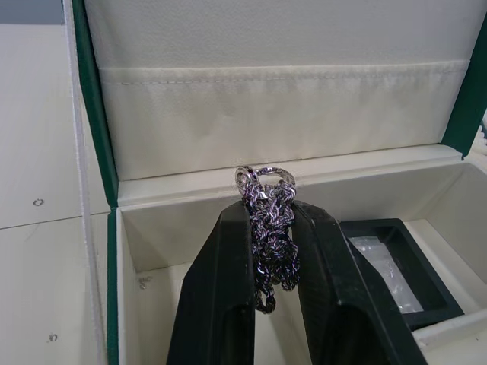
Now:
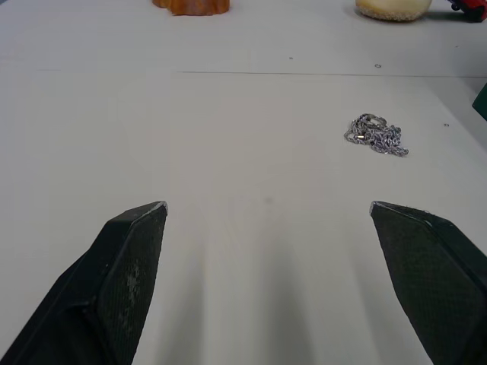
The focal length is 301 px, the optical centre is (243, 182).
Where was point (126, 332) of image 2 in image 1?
on the gripper
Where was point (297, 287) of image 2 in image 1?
out of view
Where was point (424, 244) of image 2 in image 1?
on the gripper
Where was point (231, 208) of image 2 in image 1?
out of view
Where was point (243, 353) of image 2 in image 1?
out of view
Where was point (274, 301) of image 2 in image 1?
out of view
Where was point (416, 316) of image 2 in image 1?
on the gripper
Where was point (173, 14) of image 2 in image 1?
out of view
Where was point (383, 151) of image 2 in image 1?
out of view
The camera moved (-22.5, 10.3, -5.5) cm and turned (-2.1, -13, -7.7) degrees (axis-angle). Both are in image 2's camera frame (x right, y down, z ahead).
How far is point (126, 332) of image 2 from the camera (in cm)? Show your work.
Match in image 1: it moves with the camera, so can't triangulate
Depth by eye ≈ 6.7 cm
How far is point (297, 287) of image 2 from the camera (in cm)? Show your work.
Match in image 1: out of view, so can't triangulate
Depth by eye ≈ 14.0 cm
